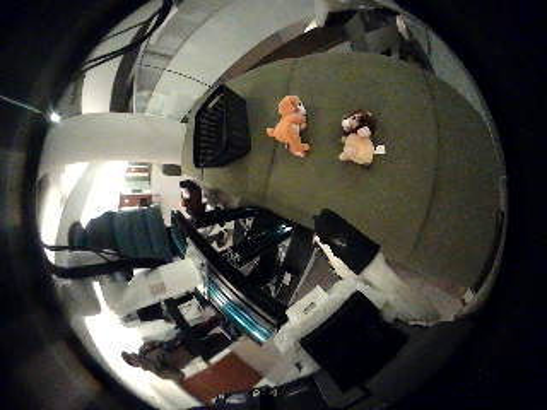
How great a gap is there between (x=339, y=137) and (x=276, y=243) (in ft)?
1.366

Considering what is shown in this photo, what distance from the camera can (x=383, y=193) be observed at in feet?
0.961

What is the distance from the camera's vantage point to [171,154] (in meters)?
1.245

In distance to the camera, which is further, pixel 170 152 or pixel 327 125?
pixel 170 152

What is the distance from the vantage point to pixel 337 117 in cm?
34.0

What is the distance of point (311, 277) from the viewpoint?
0.889m

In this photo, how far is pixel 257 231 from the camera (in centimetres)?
70.4

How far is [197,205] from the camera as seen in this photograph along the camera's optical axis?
4.476 feet

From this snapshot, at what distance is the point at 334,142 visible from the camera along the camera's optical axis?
35.9 centimetres

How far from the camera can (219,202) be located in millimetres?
1524

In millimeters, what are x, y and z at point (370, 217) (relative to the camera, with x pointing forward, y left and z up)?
(320, -289, -45)

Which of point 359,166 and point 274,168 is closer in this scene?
point 359,166

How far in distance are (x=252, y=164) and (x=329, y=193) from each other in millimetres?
346

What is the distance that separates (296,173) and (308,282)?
902 millimetres

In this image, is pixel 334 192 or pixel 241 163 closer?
pixel 334 192

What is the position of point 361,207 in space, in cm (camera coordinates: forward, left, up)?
(33.3, -26.5, -1.5)

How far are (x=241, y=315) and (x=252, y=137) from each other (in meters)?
0.645

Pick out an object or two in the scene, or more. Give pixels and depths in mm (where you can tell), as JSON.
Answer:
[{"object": "green table", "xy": [411, 197]}, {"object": "orange plush dog", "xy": [291, 125], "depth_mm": 349}, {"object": "black slatted container", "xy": [219, 127], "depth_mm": 667}, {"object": "cream plush lion", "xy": [356, 139], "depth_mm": 252}]
